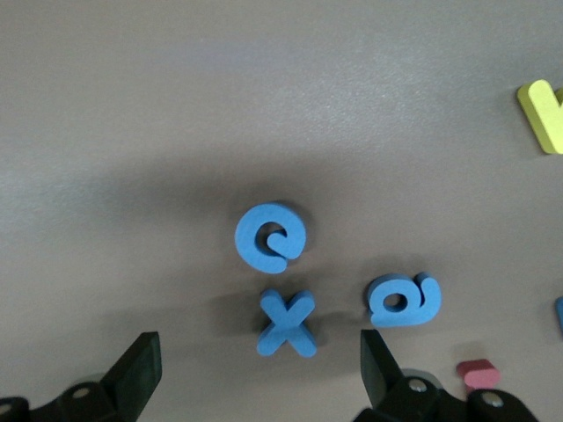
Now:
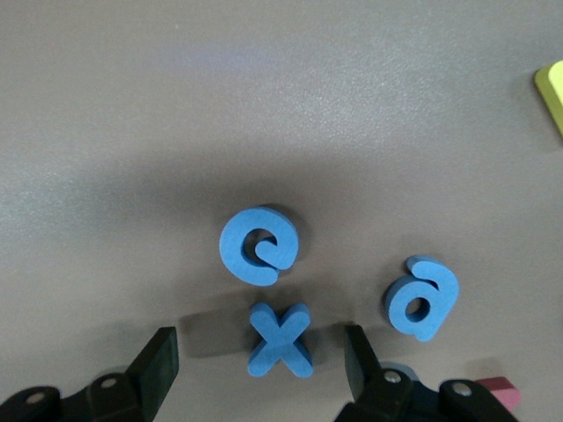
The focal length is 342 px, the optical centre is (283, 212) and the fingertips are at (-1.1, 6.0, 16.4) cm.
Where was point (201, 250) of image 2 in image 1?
[215, 241]
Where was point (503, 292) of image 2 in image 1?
[487, 283]
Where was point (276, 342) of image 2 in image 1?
[283, 324]
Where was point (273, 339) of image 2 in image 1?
[281, 322]
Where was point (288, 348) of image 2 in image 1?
[294, 330]
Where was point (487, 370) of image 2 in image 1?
[471, 353]
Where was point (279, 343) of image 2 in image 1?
[286, 325]
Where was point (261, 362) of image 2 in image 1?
[269, 343]
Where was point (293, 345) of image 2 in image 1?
[298, 327]
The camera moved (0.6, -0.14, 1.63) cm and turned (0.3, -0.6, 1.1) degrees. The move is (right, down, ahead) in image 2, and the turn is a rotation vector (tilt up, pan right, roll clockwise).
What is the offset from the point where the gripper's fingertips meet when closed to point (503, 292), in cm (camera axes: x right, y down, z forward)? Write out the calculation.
Match in image 1: (487, 283)
Lens distortion: small
Without the rotation = (487, 283) rotated by (-0.3, 0.6, -1.1) degrees = (493, 281)
Shift in y = 281 - 292 = -11 px
Pixels from centre = 281 - 212 = 69 px
Depth = (focal length · move down - pixels from centre · move ahead) / shift = (342 · (-0.14) - 69 · 1.63) / (-11) = (-47.88 - 112.47) / (-11) = -160.35 / (-11) = 14.6 cm
Right of the camera ≈ 9.6 cm
Down from the camera ≈ 3.4 cm
Offset = (right, down, depth) - fingertips = (9.6, 3.4, 14.6) - (-1.1, 6.0, 16.4) = (10.7, -2.6, -1.8) cm
Between the fingers? no
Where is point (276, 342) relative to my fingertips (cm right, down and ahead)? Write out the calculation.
Match in image 1: (283, 324)
Lens distortion: small
Without the rotation = (283, 324) rotated by (-0.3, 0.6, -1.1) degrees = (289, 326)
Shift in y = 326 - 342 = -16 px
Pixels from centre = 326 - 212 = 114 px
Depth = (focal length · move down - pixels from centre · move ahead) / shift = (342 · (-0.14) - 114 · 1.63) / (-16) = (-47.88 - 185.82) / (-16) = -233.7 / (-16) = 14.6 cm
Right of the camera = (x - centre x) · depth / focal length = (276 - 283) · 14.6 / 342 = -0.3 cm
Down from the camera = (y - centre y) · depth / focal length = (342 - 212) · 14.6 / 342 = 5.5 cm
Offset = (right, down, depth) - fingertips = (-0.3, 5.5, 14.6) - (-1.1, 6.0, 16.4) = (0.8, -0.5, -1.8) cm
Between the fingers? yes
